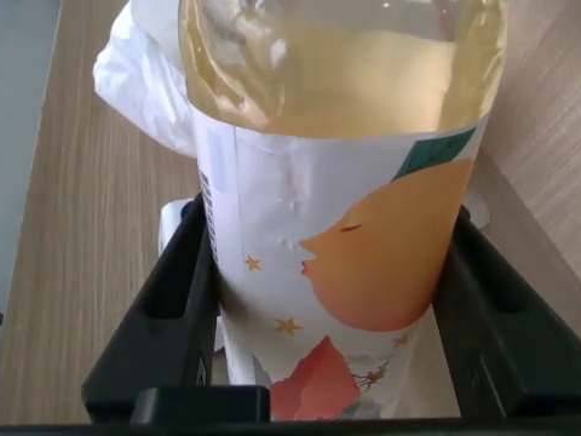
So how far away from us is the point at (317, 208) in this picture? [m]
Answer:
about 0.073m
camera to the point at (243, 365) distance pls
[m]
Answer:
about 0.113m
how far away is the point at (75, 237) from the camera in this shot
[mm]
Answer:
about 285mm
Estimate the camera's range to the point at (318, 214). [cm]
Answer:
about 7.4cm
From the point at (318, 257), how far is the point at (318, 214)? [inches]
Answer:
about 0.4in
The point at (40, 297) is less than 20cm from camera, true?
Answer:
nope
